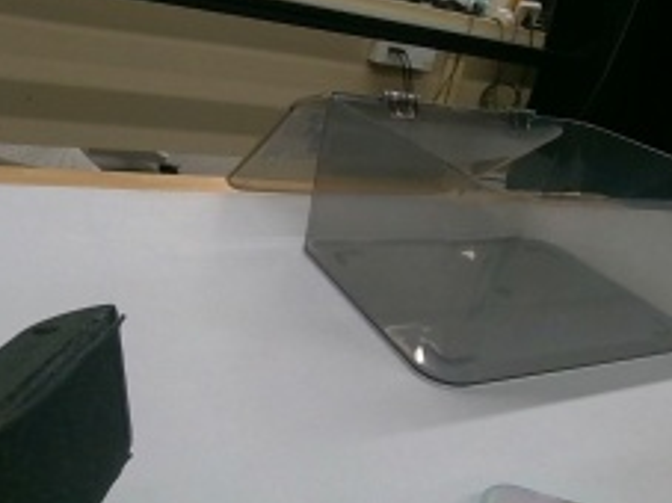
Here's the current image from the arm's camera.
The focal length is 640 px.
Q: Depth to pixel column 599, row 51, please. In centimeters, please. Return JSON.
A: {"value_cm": 146.1}
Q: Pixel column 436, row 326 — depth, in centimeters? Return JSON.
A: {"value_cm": 29.5}
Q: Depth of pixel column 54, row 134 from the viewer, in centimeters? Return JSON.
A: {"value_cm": 142.0}
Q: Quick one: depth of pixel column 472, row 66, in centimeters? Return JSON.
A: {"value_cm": 176.8}
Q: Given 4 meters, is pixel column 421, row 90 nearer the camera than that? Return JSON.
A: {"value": true}
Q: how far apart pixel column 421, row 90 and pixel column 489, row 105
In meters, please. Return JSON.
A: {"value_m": 0.242}
